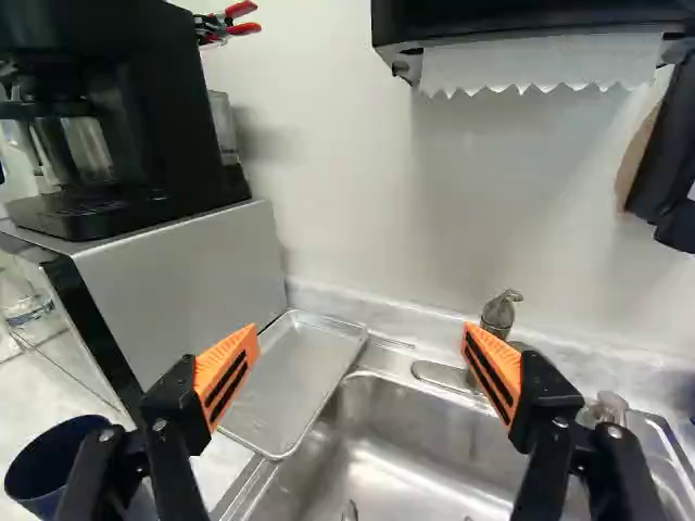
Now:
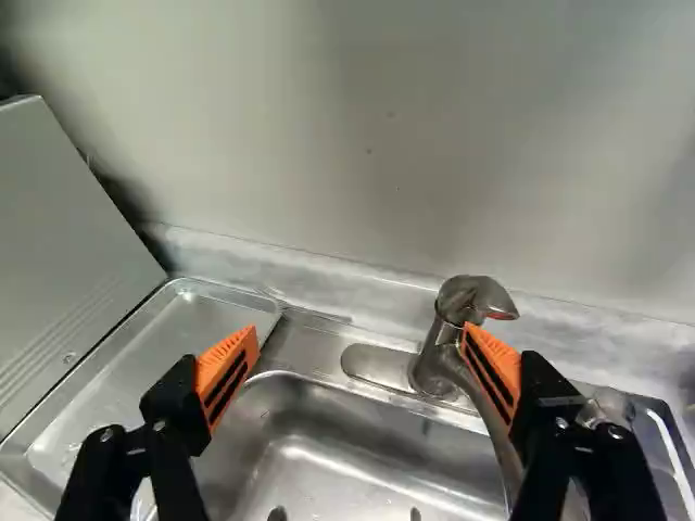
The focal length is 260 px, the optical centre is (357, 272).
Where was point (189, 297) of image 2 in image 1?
[297, 323]
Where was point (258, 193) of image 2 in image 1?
[366, 256]
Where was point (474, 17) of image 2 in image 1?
[495, 182]
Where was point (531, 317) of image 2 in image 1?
[548, 344]
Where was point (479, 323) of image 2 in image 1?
[509, 326]
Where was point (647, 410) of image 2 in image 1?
[647, 420]
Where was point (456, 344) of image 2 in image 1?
hidden
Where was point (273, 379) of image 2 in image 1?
[364, 378]
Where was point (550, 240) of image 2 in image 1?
[551, 289]
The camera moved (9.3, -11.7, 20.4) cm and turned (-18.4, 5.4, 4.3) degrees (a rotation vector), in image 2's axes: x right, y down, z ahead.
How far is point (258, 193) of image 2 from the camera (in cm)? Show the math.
In image 1: (366, 256)
Lens distortion: small
Corrected for the turn = (366, 256) rotated by (18.4, -5.4, -4.3) degrees = (336, 168)
Shift in x = 336 - 258 = 78 px
Pixels from centre = 336 - 357 = -21 px
Depth = (focal length · move right - pixels from centre · move ahead) / shift = (260 · 9.3 - (-21) · 20.4) / 78 = (2418 - (-428.4)) / 78 = 2846.4 / 78 = 36.5 cm
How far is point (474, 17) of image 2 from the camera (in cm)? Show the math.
In image 1: (495, 182)
Lens distortion: too large to triangulate
Depth ≈ 18.9 cm
